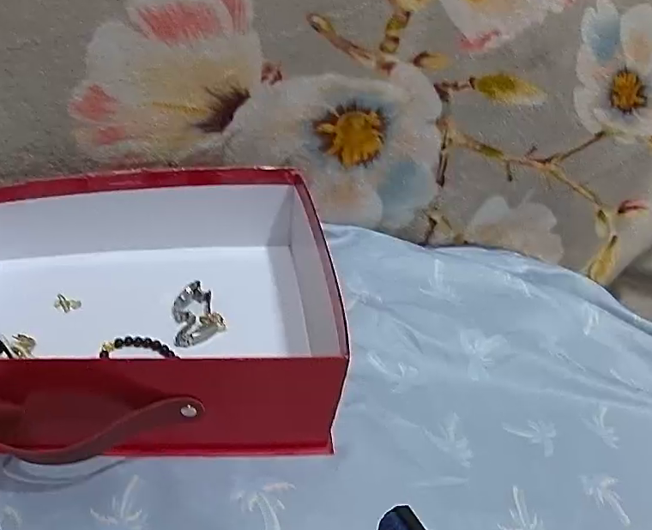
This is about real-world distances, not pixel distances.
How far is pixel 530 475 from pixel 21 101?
20.90 inches

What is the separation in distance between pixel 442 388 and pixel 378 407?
6.4cm

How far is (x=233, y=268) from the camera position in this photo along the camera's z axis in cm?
50.5

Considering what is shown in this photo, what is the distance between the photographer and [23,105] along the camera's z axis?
16.66 inches

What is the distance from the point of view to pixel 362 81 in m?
0.467

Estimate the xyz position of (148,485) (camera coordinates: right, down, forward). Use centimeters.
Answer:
(-11.1, 14.0, 30.4)

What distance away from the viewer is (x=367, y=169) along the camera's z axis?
1.718 feet

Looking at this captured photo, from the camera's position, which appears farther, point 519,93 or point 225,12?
point 519,93

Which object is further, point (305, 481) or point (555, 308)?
point (555, 308)

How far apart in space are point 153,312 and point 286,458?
0.604 ft

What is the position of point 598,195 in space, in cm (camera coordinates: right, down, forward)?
(31.3, -9.2, 54.9)

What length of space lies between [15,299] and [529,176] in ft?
1.754

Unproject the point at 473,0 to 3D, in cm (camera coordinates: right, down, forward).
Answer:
(14.6, -24.3, 43.1)

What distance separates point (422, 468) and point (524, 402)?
132 millimetres

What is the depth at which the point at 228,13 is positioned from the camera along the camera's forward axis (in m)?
0.413

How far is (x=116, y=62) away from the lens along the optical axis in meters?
0.419

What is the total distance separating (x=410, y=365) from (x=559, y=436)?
14.3cm

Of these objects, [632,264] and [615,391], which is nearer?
[615,391]

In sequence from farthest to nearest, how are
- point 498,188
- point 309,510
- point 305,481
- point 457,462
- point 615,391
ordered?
point 498,188 → point 615,391 → point 457,462 → point 305,481 → point 309,510

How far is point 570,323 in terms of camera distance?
50.8 cm

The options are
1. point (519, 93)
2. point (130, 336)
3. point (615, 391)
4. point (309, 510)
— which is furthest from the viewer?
point (519, 93)

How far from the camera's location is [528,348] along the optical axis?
0.469 metres

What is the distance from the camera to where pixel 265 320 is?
45.1 cm
